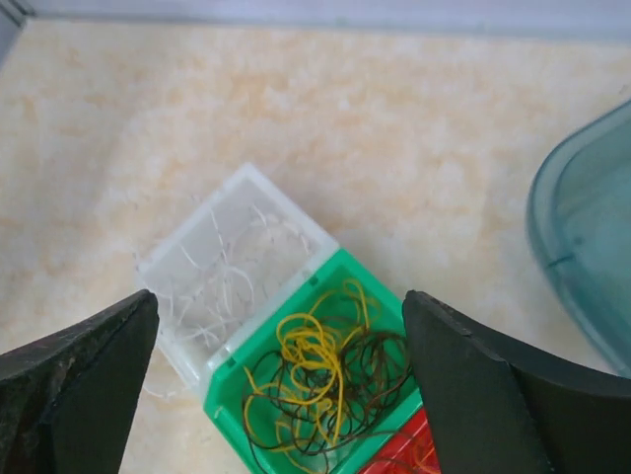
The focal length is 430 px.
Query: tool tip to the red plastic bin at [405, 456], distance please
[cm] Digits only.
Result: 20.2
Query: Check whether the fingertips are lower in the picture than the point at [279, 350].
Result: no
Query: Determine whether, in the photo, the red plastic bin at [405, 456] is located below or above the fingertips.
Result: below
